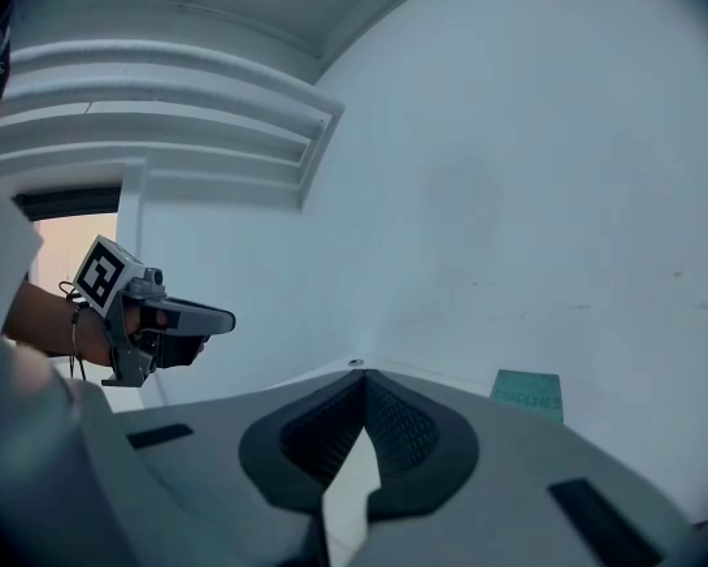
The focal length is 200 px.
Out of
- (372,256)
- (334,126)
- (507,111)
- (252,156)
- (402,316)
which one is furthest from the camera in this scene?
(252,156)

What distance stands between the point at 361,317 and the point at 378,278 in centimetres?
21.5

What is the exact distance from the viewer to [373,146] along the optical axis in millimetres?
724

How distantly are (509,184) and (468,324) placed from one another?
1.382 ft

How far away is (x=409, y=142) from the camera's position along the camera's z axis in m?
0.60

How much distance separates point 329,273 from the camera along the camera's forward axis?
3.462 ft

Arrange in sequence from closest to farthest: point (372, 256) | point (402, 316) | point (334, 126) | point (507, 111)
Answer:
point (507, 111)
point (402, 316)
point (372, 256)
point (334, 126)

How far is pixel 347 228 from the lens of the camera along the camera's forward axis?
90.4 cm

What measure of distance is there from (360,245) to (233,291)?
2.422 feet

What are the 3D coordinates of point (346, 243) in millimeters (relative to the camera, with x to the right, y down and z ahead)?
(-38, -189, 925)

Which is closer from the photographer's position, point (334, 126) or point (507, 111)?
point (507, 111)

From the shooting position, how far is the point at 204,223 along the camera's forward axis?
0.88 metres

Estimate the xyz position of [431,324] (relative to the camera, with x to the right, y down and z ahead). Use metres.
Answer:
(0.265, 0.143, 0.639)

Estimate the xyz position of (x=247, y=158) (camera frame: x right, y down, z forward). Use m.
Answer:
(-0.665, -0.758, 0.993)

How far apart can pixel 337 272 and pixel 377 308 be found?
0.31 m

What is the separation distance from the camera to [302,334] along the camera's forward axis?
4.110 feet

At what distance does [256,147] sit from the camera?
100.7cm

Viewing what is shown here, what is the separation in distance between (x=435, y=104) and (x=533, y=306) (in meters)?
0.71

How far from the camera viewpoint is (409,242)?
26.20 inches

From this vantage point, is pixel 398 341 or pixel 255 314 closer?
pixel 398 341

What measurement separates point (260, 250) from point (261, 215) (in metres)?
0.21

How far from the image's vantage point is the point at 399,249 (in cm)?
70.2

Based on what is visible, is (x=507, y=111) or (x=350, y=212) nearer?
(x=507, y=111)
